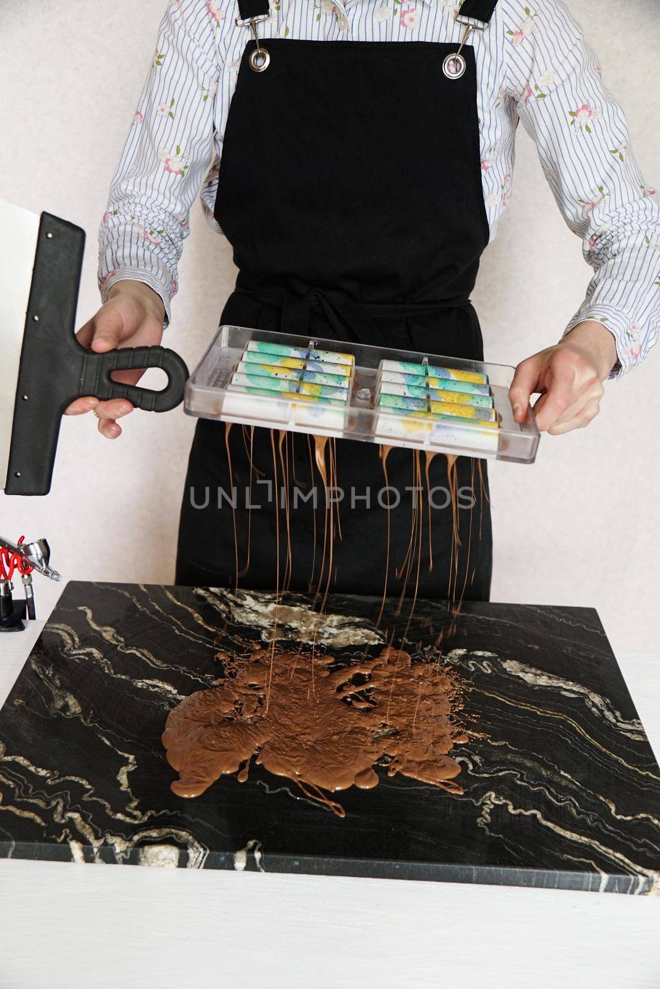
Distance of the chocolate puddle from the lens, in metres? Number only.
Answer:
1.08
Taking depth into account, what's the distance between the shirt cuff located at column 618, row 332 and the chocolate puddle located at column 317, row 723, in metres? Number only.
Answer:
0.43
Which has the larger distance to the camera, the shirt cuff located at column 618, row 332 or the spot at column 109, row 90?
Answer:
spot at column 109, row 90
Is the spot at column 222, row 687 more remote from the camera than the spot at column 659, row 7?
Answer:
no
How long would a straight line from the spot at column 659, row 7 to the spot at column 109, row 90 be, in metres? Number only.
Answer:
0.68
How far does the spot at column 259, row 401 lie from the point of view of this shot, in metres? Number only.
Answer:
1.06
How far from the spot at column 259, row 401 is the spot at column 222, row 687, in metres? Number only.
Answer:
0.24
